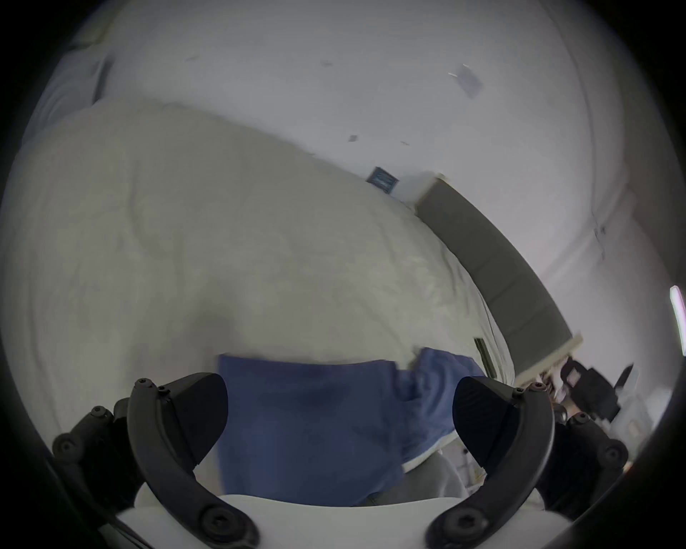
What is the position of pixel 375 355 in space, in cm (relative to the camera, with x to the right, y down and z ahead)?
(5.1, 12.6, 30.3)

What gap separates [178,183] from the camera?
0.882 feet

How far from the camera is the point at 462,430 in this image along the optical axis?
62 millimetres

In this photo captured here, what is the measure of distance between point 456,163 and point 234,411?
5.250ft

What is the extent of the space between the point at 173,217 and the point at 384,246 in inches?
20.07

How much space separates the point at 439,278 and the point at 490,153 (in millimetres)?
1262

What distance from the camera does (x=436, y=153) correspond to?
1.056 meters

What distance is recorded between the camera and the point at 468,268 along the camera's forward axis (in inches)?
32.62

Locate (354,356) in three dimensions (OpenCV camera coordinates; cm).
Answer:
(1.7, 11.7, 27.9)

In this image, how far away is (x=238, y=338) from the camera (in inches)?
7.80

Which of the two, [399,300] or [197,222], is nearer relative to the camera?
[197,222]

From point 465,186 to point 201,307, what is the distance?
5.564 feet

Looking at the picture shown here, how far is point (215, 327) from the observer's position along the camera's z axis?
0.189 meters

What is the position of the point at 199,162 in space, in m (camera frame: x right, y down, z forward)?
(-0.330, -0.260, 0.344)

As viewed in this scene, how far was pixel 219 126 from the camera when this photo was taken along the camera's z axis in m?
0.564

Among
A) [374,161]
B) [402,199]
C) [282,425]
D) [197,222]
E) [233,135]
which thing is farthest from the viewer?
[402,199]

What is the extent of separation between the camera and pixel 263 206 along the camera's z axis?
0.373m

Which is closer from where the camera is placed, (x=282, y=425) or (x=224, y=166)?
(x=282, y=425)

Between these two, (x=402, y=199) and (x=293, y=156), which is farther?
(x=402, y=199)

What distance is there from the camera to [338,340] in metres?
0.282

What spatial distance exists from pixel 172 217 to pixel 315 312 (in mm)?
266

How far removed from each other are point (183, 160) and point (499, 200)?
214.6 centimetres

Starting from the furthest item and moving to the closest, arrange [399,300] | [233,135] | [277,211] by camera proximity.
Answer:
[233,135] → [399,300] → [277,211]
